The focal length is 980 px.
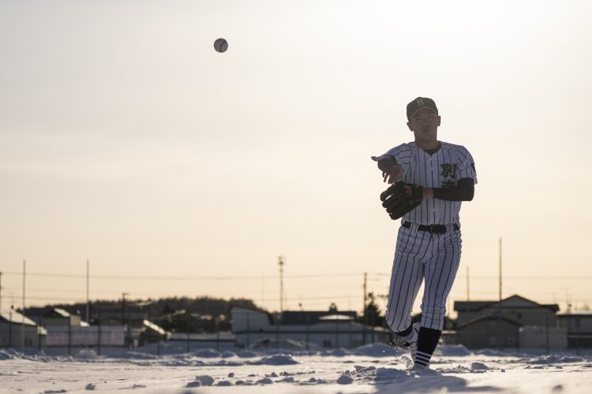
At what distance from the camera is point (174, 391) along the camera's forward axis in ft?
15.5

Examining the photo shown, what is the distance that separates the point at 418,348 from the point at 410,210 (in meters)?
1.01

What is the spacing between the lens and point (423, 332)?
23.3ft

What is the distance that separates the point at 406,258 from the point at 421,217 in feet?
1.22

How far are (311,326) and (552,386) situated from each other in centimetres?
6025

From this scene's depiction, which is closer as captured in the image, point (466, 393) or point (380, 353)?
point (466, 393)

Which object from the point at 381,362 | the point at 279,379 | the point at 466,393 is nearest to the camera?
the point at 466,393

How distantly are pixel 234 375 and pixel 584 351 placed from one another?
34574mm

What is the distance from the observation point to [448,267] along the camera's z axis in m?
7.28

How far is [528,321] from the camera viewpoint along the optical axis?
225 feet

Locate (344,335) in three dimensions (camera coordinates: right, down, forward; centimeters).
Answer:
(290, 827, 5825)

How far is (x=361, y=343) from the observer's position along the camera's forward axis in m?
52.8

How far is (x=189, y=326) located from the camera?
35.0m

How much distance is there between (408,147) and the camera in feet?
24.2

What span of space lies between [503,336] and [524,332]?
4.09 meters

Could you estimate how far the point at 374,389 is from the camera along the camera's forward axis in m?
4.70

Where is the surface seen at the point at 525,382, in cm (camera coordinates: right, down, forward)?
(116, 94, 491)

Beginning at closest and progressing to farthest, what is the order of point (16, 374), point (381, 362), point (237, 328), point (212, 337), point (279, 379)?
point (279, 379) → point (16, 374) → point (381, 362) → point (212, 337) → point (237, 328)

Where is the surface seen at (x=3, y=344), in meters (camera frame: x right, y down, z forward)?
(-13.97, 7.07, 46.59)

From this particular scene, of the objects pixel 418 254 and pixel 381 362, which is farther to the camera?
pixel 381 362

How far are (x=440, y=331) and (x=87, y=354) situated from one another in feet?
49.6

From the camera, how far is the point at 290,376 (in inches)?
269
